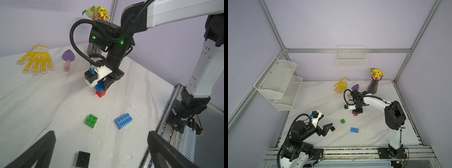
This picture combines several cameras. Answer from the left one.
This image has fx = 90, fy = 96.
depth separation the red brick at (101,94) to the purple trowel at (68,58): 13.1 cm
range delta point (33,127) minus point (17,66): -13.1 cm
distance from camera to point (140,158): 31.2 cm
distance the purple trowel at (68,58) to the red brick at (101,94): 31.2 cm
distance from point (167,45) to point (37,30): 82.4 cm
